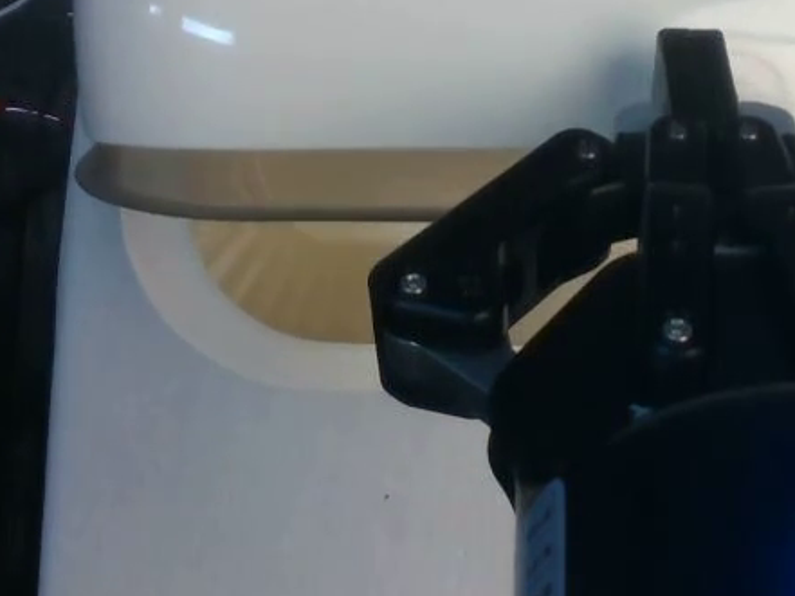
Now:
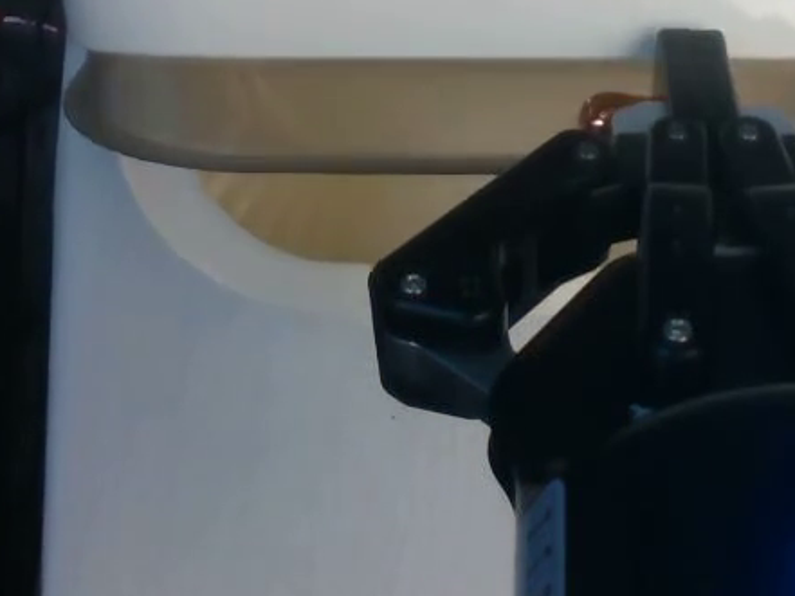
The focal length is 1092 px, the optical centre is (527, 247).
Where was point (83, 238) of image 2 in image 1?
[84, 320]
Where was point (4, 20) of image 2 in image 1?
[6, 110]
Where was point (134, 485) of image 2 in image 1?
[127, 566]
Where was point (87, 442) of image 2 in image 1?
[82, 523]
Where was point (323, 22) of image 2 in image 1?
[322, 112]
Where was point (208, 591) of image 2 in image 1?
out of view
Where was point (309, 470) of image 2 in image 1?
[301, 550]
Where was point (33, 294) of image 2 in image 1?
[27, 379]
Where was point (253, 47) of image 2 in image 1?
[256, 136]
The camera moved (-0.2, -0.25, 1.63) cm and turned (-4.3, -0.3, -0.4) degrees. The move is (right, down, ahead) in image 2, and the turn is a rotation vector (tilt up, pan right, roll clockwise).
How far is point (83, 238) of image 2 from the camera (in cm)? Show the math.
Same point in image 1: (84, 320)
Lens distortion: small
With the camera's turn undone = (84, 320) rotated by (4.3, 0.3, 0.4) degrees = (91, 235)
Parallax in x = 91 - 83 = 8 px, too small to triangulate
Depth ≈ 55.2 cm
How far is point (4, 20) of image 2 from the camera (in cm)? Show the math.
Same point in image 1: (6, 110)
Lens distortion: small
With the camera's turn undone = (6, 110) rotated by (4.3, 0.3, 0.4) degrees = (8, 23)
Parallax in x = 8 - 4 = 4 px, too small to triangulate
Depth ≈ 127.8 cm
